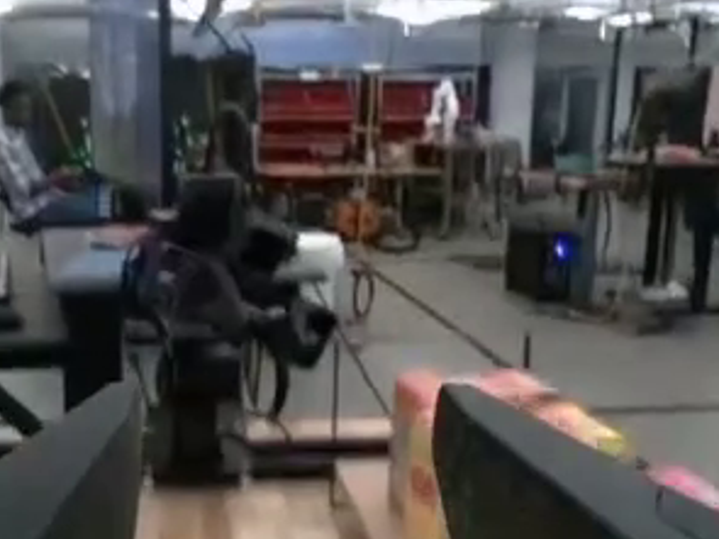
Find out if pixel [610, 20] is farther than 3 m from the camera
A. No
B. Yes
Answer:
B.
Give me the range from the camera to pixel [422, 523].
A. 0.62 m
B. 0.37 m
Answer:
A.
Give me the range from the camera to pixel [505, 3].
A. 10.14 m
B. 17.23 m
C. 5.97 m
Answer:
C.
